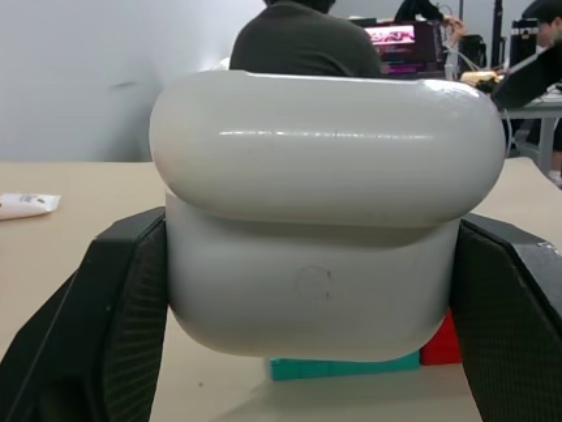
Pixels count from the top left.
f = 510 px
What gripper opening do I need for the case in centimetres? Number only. 4.9
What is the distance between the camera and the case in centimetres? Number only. 7.8
